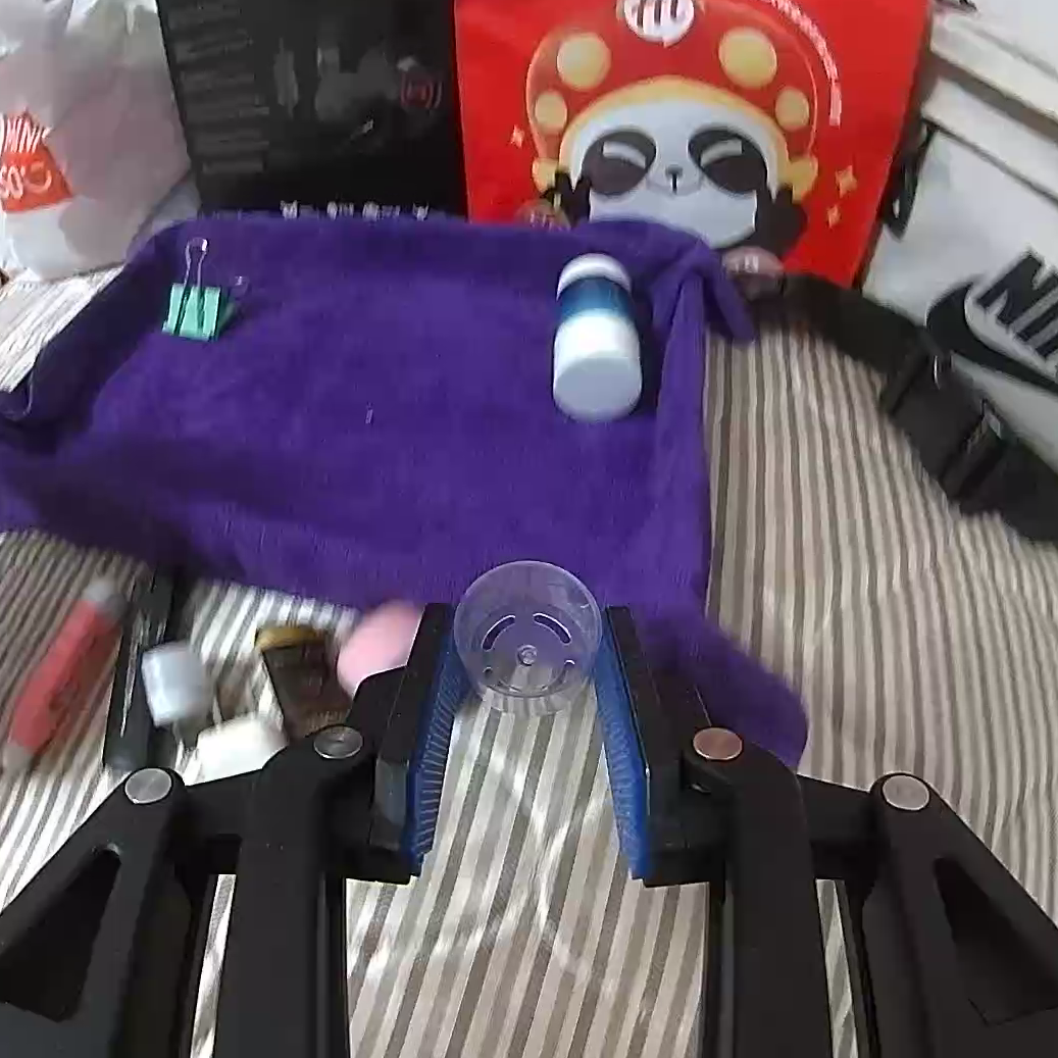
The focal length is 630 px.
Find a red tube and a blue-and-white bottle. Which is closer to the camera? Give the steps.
Red tube: pixel (67, 674), depth ≈ 17.5 cm
Blue-and-white bottle: pixel (595, 348), depth ≈ 24.1 cm
Depths: 17.5 < 24.1
Answer: red tube
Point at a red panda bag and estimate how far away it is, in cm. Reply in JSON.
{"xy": [690, 37], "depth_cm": 23.6}
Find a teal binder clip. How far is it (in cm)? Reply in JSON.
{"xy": [200, 307], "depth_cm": 30.5}
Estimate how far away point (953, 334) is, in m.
0.260
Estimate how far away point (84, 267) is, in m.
0.381
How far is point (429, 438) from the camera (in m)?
0.257
